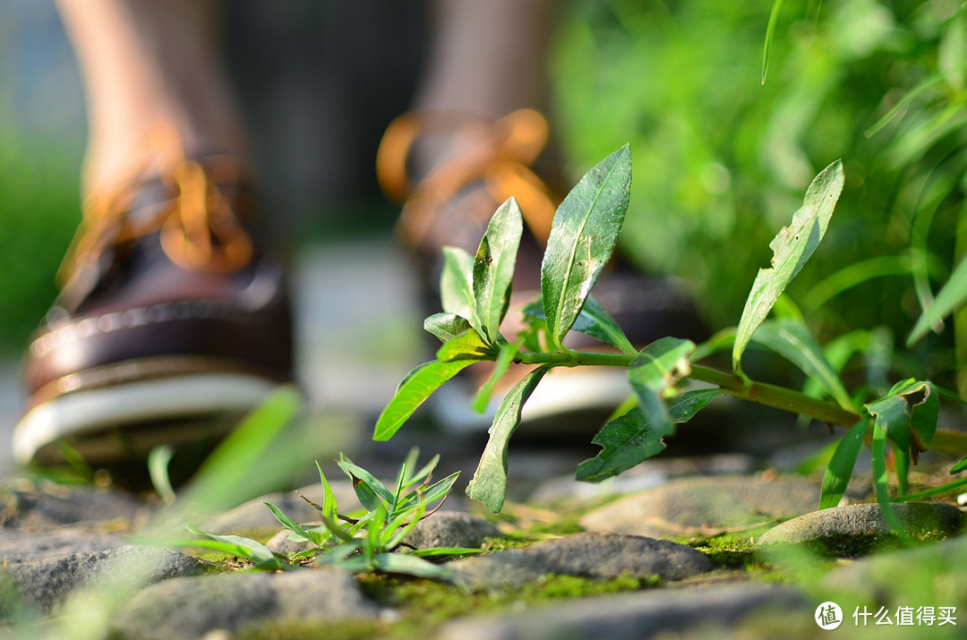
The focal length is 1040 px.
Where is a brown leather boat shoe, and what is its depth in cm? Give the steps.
Pixel: (158, 321)
Edges: (55, 463), (245, 179)
Size in the image = √((245 − 55)² + (463 − 179)²) = 342 px
Real size ≈ 13.5 cm
Distance from the camera = focal length × real size / size in the image = 1040 × 13.5 / 342 = 41.1 cm
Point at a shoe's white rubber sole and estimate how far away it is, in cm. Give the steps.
Pixel: (134, 412)
Edges: (12, 439), (278, 385)
Size in the image = √((278 − 12)² + (439 − 385)²) = 271 px
Real size ≈ 10.0 cm
Distance from the camera = focal length × real size / size in the image = 1040 × 10.0 / 271 = 38.4 cm
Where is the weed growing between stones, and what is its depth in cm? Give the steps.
Pixel: (353, 532)
Edges: (141, 541), (446, 497)
Size in the image = √((446 − 141)² + (541 − 497)²) = 308 px
Real size ≈ 7.4 cm
Distance from the camera = focal length × real size / size in the image = 1040 × 7.4 / 308 = 25.0 cm
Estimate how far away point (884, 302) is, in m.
0.40
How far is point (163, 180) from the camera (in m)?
0.46
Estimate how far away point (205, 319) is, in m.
0.40
